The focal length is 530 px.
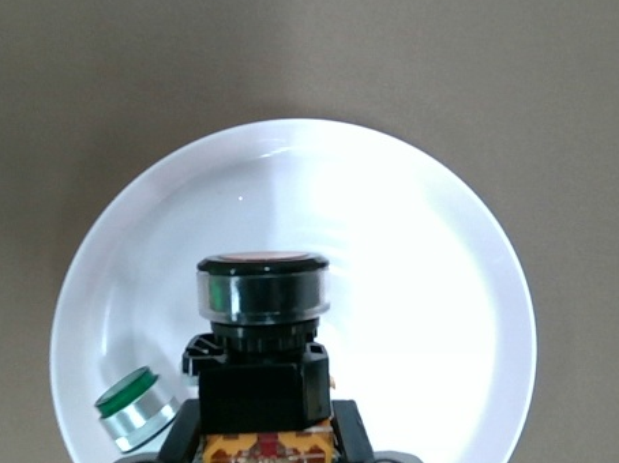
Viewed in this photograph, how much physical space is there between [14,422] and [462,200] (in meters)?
0.20

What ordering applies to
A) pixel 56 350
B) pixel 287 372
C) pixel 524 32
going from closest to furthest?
1. pixel 287 372
2. pixel 56 350
3. pixel 524 32

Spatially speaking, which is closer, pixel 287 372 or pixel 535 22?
pixel 287 372

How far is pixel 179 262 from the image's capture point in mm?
204

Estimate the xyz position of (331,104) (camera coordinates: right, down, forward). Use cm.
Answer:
(0.9, -5.0, 20.8)

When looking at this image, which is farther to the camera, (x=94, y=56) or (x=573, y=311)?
(x=573, y=311)

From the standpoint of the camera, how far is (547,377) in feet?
0.75

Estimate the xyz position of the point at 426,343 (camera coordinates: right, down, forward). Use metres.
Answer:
(0.047, 0.046, 0.215)

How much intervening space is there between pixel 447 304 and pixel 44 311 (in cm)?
16.1

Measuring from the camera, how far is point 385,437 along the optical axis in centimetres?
21.7

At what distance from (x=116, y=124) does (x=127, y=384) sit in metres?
0.10

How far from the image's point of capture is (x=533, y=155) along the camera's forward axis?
0.22 m

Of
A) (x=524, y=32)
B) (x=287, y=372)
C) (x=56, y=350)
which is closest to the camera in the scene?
(x=287, y=372)

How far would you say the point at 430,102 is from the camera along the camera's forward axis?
0.21 meters

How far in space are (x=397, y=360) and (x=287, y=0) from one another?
14.9 centimetres

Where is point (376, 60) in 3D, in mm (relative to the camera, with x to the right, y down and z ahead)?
(27, -67, 209)

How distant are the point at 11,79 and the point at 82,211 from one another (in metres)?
0.06

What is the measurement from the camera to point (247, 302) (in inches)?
5.31

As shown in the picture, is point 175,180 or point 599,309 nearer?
point 175,180

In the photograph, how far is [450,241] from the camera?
0.21 m

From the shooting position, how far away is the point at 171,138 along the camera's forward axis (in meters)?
0.20

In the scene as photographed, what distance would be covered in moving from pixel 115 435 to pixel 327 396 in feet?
0.29

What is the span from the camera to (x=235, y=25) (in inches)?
7.98
